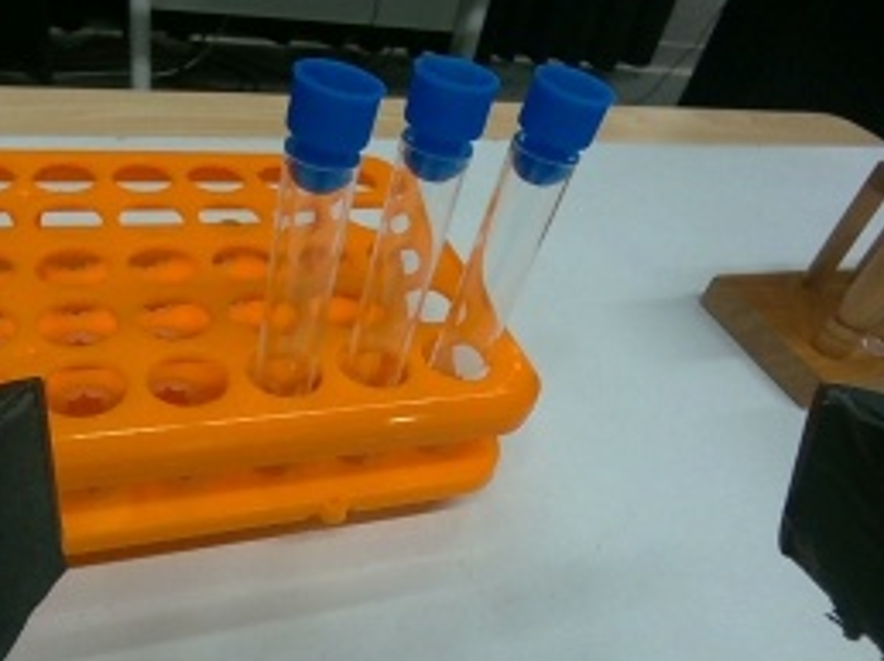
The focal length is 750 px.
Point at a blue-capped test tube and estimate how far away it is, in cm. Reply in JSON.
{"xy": [453, 83], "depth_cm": 13.5}
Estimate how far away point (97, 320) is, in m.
0.181
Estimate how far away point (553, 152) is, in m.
0.149
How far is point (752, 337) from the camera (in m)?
0.301
